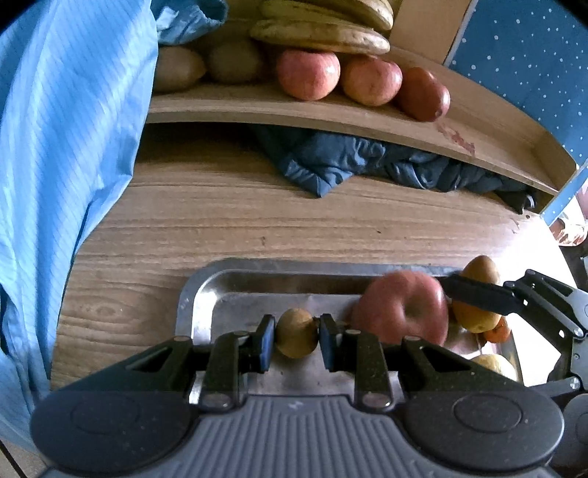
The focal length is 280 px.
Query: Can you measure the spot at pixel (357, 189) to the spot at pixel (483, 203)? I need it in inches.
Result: Approximately 8.4in.
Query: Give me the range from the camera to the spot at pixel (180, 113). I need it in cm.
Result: Its depth is about 20.2cm.
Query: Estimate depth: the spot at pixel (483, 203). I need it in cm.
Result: It's 32.6cm away.
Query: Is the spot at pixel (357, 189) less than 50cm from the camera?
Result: yes
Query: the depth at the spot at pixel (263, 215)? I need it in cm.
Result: Estimated at 23.6cm.
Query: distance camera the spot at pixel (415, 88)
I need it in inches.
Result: Somewhere near 9.5in.
